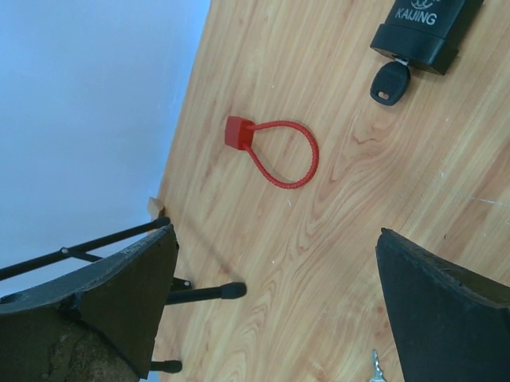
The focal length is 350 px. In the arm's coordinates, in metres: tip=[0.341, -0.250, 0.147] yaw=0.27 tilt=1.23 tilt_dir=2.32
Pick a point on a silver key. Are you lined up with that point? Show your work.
Silver key: at (376, 361)
Where the gripper would land if lowered straight down: (429, 234)
Error right in the image ≈ -0.045 m
Error up in the image ≈ -0.095 m
Image right, in the arm's axes = (cos(yaw), sin(yaw)) = (cos(0.27), sin(0.27)) = (0.964, 0.267)
Image up, in the arm's axes = (-sin(yaw), cos(yaw)) = (-0.267, 0.964)
Move = error right × image right + error up × image up = -0.045 × (0.964, 0.267) + (-0.095) × (-0.267, 0.964) = (-0.018, -0.104) m
Goal = tip + move = (0.341, -0.250) + (-0.018, -0.104) = (0.323, -0.354) m
Distance to move = √((-0.018)² + (-0.104)²) = 0.106 m
Lined up (within 0.02 m)? 0.106 ≥ 0.02, so no
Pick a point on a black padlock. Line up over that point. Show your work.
Black padlock: at (421, 33)
Where the gripper would land if lowered straight down: (429, 234)
Error right in the image ≈ 0.017 m (measured parallel to the ground, though from here the point appears left of the landing spot)
Error up in the image ≈ 0.121 m
Image right, in the arm's axes = (cos(yaw), sin(yaw)) = (cos(0.27), sin(0.27)) = (0.964, 0.267)
Image up, in the arm's axes = (-sin(yaw), cos(yaw)) = (-0.267, 0.964)
Move = error right × image right + error up × image up = 0.017 × (0.964, 0.267) + 0.121 × (-0.267, 0.964) = (-0.016, 0.121) m
Goal = tip + move = (0.341, -0.250) + (-0.016, 0.121) = (0.325, -0.129) m
Distance to move = √((-0.016)² + 0.121²) = 0.122 m
Lined up to begin with (within 0.02 m)? 0.122 ≥ 0.02, so no
